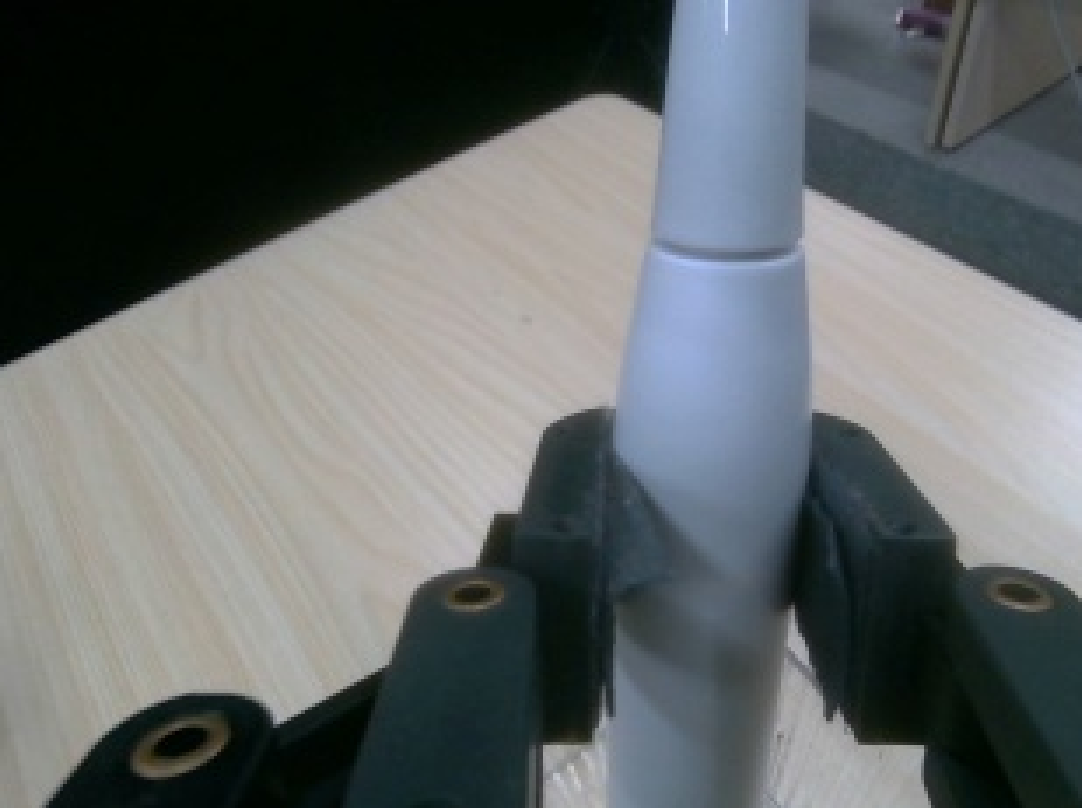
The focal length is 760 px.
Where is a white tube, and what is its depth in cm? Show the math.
Position in the image: (716, 376)
Edge pixels: (618, 418), (810, 420)
Apparent size = √((810 − 618)² + (420 − 418)²) = 192 px
Real size ≈ 2.2 cm
Distance from the camera = focal length × real size ÷ apparent size = 760 × 2.2 ÷ 192 = 8.7 cm
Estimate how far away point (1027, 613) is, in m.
0.066
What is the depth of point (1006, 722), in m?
0.058
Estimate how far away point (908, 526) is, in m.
0.074
